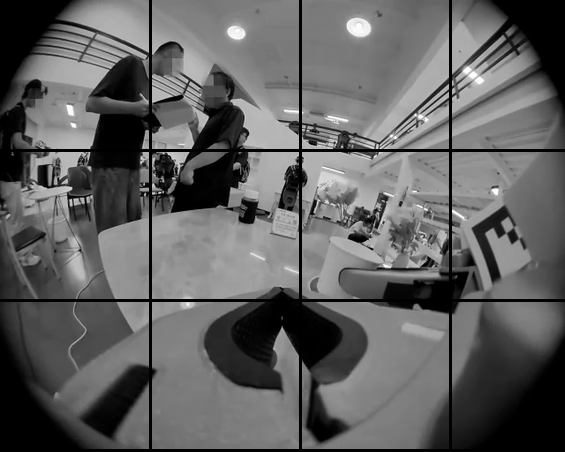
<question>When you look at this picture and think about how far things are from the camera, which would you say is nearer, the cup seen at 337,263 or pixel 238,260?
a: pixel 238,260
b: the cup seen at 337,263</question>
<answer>b</answer>
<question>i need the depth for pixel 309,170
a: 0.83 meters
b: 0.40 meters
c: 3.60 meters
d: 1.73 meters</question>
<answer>c</answer>
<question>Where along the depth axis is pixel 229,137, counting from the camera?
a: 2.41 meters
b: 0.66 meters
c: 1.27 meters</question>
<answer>b</answer>
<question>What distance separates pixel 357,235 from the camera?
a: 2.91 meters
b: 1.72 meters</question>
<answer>a</answer>
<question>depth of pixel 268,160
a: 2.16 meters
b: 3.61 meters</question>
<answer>b</answer>
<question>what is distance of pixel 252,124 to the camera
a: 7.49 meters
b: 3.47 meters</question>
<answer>b</answer>
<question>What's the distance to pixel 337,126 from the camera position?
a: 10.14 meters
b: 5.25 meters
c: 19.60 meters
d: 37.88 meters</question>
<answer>b</answer>
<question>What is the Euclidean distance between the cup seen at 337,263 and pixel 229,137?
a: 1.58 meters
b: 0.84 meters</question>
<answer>b</answer>
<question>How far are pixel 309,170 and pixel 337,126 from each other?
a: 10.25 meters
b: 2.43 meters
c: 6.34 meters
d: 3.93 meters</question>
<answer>d</answer>
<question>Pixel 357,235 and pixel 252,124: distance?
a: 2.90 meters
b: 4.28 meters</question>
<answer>b</answer>
